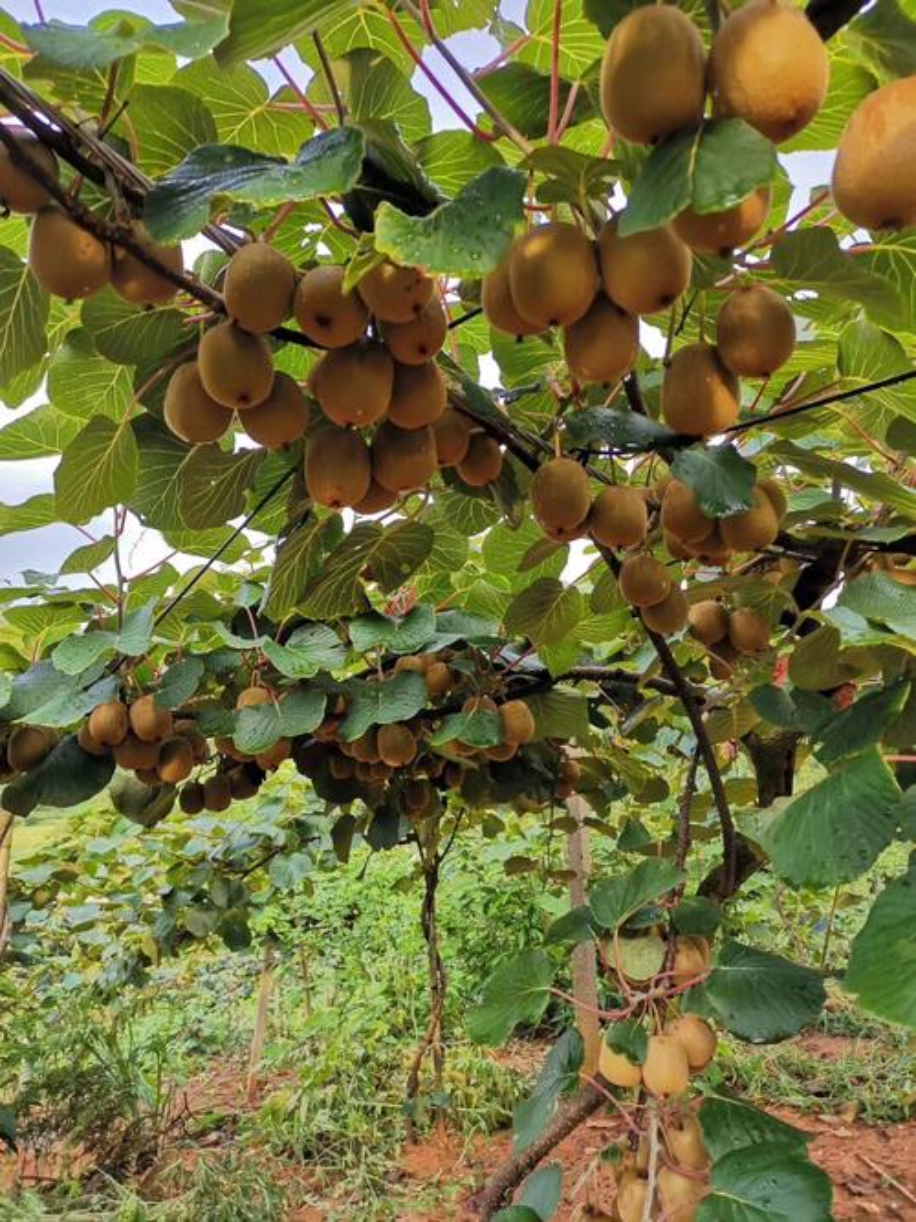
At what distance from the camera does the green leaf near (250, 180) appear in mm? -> ~677 millimetres.
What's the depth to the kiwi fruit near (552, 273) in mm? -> ~690 millimetres.
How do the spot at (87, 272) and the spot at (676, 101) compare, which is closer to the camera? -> The spot at (676, 101).
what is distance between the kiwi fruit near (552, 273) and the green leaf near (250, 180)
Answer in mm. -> ~176 millimetres.
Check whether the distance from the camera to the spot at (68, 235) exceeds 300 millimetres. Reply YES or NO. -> YES.
